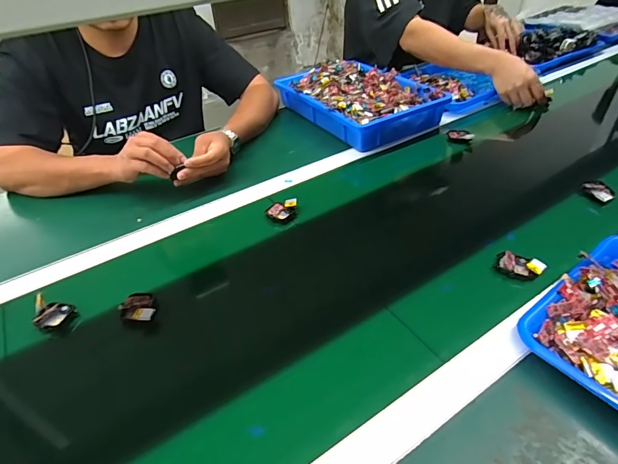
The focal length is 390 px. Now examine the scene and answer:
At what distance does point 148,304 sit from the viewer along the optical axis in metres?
0.491

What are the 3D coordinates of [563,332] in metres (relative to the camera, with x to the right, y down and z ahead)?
(0.264, 0.105, 0.400)

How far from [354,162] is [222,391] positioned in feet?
2.066

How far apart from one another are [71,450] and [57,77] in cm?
71.5

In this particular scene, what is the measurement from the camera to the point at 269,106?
877 mm

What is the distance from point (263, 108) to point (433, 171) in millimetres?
779

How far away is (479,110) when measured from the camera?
91.5cm

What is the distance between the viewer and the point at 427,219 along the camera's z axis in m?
2.077

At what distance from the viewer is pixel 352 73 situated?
3.165ft

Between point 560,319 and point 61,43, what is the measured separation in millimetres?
944

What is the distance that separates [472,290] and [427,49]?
2.348 ft

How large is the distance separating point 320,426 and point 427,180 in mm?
1197

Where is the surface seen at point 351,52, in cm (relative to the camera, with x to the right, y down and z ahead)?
(13.9, -57.9, 124.8)

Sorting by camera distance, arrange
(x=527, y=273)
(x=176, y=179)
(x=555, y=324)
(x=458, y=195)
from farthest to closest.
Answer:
(x=458, y=195) → (x=176, y=179) → (x=527, y=273) → (x=555, y=324)

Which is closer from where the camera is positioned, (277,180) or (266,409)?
(266,409)

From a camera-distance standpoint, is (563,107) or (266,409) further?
(563,107)

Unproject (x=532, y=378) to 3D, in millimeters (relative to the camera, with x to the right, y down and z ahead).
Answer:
(227, 149, 393)

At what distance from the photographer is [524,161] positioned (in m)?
1.703

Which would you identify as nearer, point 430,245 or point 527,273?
point 527,273

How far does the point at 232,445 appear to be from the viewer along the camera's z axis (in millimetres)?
363

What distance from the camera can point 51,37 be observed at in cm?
73.4

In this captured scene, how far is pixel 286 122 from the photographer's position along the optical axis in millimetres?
931

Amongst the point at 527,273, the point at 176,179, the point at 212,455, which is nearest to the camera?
the point at 212,455
